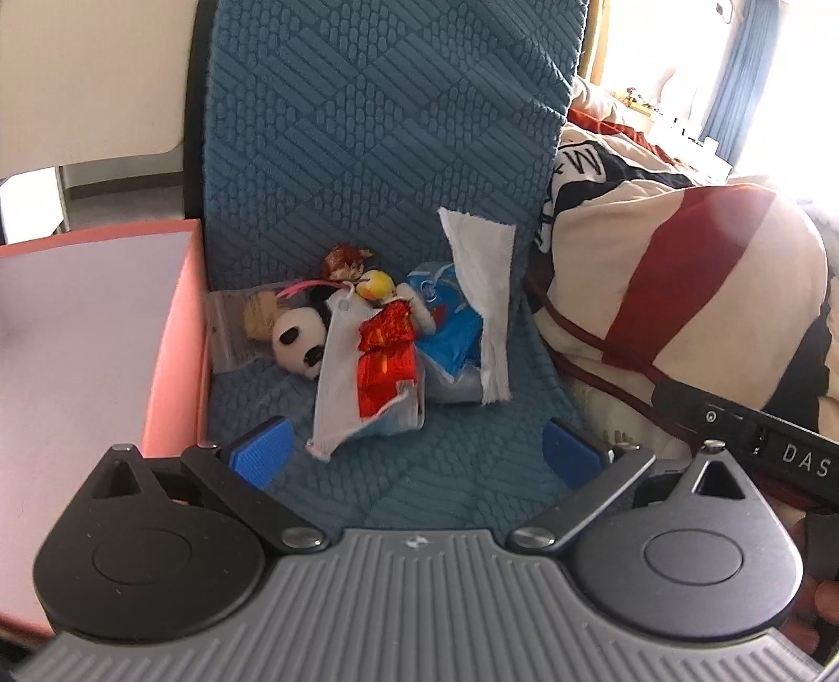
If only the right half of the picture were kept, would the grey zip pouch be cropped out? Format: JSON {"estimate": "yes"}
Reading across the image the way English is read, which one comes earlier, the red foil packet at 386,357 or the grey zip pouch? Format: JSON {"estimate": "the grey zip pouch"}
